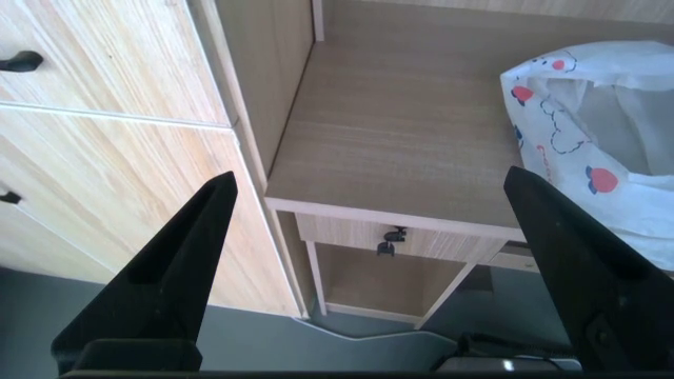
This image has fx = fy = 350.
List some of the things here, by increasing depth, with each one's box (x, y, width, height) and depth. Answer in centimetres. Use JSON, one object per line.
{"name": "light wooden cabinet", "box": [0, 0, 229, 124], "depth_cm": 28.0}
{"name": "light wooden cabinet", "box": [265, 0, 409, 327], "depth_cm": 46.7}
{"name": "light wooden cabinet", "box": [0, 108, 299, 208], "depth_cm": 47.4}
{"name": "white plastic bag", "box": [501, 41, 173, 229], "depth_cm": 49.0}
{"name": "light wooden cabinet", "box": [0, 203, 114, 79], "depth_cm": 80.8}

